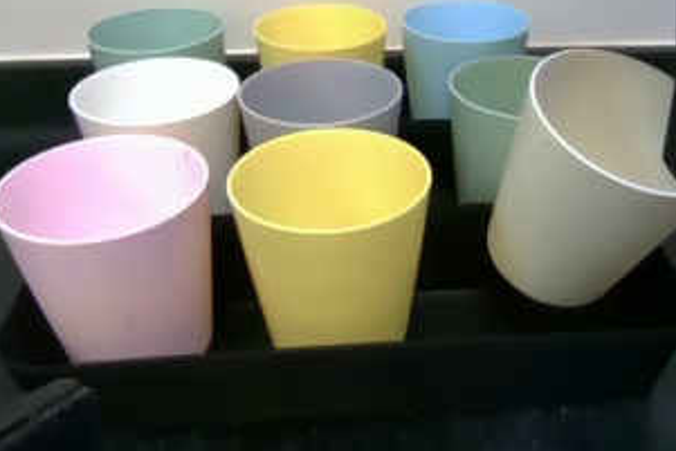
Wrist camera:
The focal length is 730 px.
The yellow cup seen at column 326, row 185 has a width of 62 mm.
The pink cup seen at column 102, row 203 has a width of 66 mm.
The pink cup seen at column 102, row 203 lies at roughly 290 mm from the camera.
